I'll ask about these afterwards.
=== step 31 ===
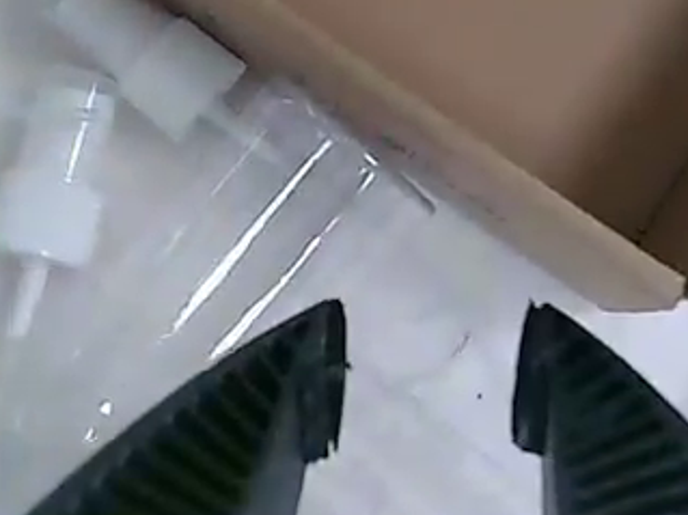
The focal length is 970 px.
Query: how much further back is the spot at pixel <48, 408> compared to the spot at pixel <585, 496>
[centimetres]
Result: 12.3 centimetres
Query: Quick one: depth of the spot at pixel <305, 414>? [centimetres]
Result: 12.9 centimetres
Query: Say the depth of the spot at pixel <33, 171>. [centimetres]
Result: 22.7 centimetres
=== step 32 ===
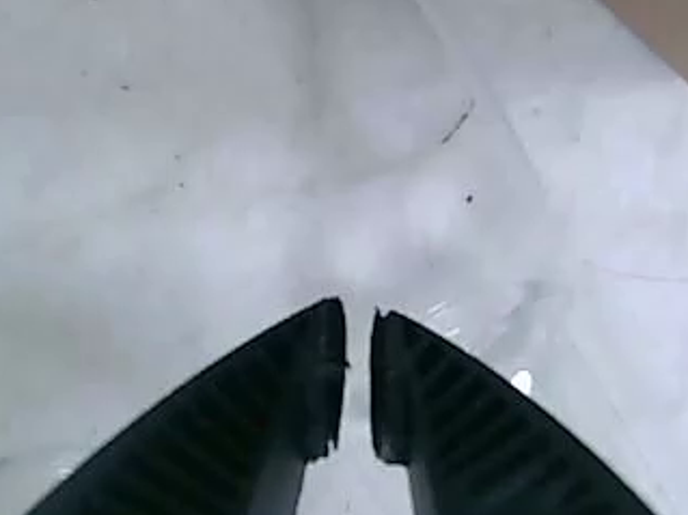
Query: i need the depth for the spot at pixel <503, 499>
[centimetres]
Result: 10.1 centimetres
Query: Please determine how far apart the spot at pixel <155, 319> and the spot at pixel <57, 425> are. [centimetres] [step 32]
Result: 2.4 centimetres
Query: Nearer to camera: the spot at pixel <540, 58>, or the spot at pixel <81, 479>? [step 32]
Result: the spot at pixel <81, 479>
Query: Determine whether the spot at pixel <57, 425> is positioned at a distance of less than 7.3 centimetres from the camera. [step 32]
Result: no
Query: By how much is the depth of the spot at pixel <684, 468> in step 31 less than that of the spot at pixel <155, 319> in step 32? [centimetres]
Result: 6.3 centimetres
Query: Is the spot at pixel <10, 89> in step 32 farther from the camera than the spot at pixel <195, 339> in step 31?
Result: no
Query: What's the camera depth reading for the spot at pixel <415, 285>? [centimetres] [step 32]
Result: 16.4 centimetres
